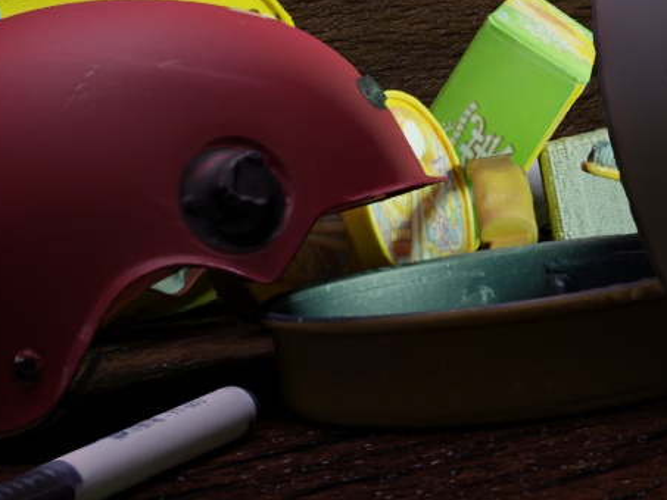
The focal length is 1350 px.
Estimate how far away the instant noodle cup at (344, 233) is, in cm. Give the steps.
Edge pixels: (211, 278), (475, 209)
Real size ≈ 14.7 cm
Apparent size = sqrt((475 - 211)^2 + (278 - 209)^2) = 273 px
Depth = focal length * real size / apparent size = 1350 * 14.7 / 273 = 72.7 cm
